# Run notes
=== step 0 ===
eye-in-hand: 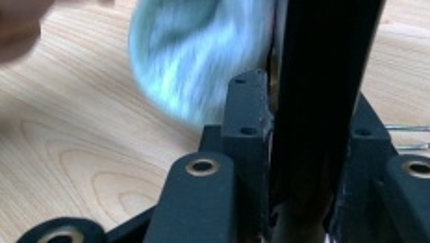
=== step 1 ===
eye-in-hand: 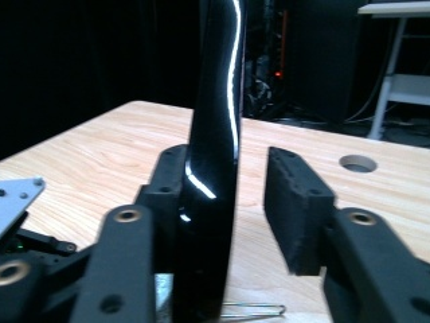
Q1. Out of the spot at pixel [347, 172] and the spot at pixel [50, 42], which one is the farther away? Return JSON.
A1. {"value": "spot at pixel [50, 42]"}

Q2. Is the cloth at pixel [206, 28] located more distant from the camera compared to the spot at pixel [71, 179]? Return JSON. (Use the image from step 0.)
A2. {"value": false}

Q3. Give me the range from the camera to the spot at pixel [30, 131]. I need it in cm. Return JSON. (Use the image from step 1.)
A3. {"value_cm": 107.6}

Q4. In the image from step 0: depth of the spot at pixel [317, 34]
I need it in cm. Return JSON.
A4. {"value_cm": 6.2}

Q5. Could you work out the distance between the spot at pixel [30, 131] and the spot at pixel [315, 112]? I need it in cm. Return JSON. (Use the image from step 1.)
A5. {"value_cm": 151.1}

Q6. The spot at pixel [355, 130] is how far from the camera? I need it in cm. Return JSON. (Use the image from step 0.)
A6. {"value_cm": 7.8}

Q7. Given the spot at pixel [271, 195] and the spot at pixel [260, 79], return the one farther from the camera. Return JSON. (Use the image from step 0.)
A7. {"value": "spot at pixel [260, 79]"}

